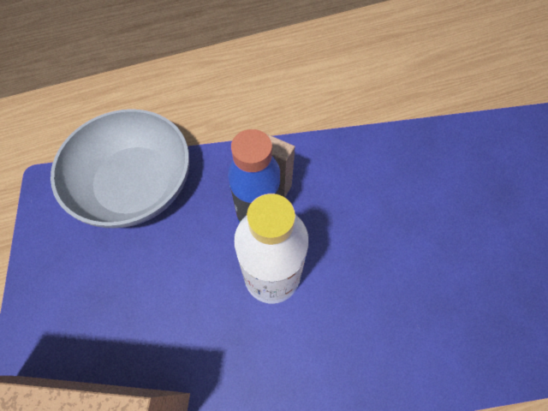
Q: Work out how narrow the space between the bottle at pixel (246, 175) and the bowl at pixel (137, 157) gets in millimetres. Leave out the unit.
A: 55
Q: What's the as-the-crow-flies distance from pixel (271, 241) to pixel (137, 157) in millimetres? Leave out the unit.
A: 251
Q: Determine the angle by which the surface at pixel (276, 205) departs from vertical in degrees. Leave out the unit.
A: 90
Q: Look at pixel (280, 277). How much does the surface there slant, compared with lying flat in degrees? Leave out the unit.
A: 89
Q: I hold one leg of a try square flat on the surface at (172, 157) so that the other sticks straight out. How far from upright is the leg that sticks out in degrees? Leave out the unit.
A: 36
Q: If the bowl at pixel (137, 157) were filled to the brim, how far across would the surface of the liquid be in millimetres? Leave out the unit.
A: 130
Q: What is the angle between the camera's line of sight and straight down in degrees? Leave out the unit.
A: 25
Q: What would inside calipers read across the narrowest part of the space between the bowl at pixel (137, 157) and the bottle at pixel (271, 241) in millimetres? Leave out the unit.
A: 90
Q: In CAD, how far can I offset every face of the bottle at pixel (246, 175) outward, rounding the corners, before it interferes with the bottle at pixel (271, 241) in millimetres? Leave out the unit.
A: 16
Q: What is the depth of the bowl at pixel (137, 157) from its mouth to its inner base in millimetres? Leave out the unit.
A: 33
